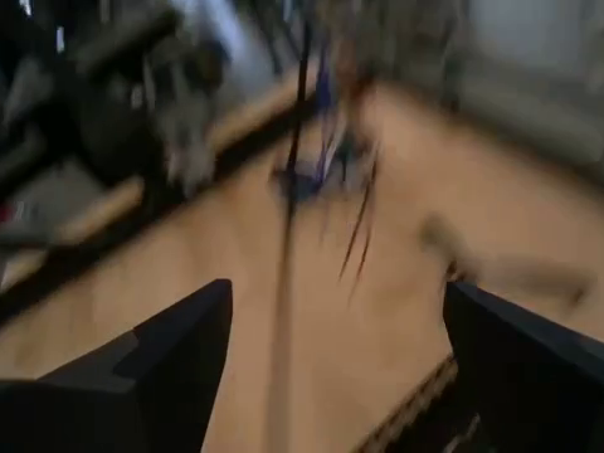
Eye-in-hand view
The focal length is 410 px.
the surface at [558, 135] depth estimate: 41 centimeters
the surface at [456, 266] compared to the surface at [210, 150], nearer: The surface at [456, 266]
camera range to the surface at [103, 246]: 61 centimeters
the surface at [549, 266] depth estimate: 33 centimeters
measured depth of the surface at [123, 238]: 61 centimeters
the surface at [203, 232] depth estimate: 56 centimeters
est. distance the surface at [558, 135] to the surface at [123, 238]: 58 centimeters
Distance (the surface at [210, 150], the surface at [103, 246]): 22 centimeters
